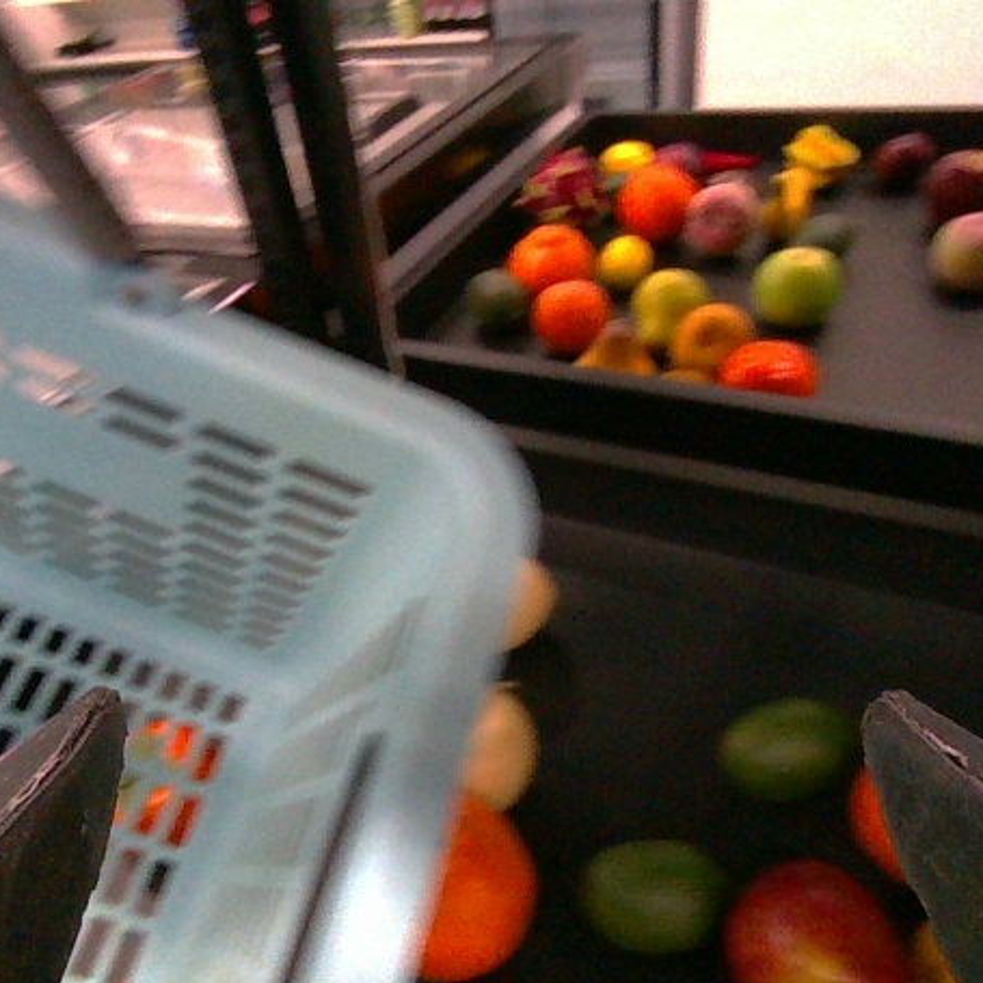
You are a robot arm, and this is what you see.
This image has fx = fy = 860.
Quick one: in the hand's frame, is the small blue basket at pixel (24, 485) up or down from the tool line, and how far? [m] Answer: Down by 0.079 m
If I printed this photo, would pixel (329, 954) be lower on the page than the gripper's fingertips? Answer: Yes
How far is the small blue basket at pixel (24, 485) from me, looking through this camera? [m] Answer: 0.325 m
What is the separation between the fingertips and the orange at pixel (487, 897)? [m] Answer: 0.386 m
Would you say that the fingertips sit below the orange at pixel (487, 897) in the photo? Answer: No
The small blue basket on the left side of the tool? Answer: Yes
